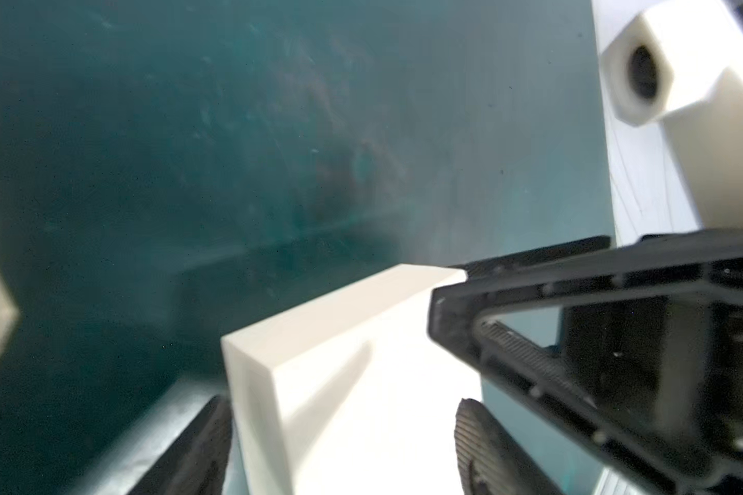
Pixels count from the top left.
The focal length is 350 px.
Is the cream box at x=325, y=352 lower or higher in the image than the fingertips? higher
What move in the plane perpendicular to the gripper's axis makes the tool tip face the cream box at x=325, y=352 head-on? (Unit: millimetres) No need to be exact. 5 left; 19 up
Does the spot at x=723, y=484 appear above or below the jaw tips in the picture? below
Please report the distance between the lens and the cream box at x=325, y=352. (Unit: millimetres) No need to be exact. 90
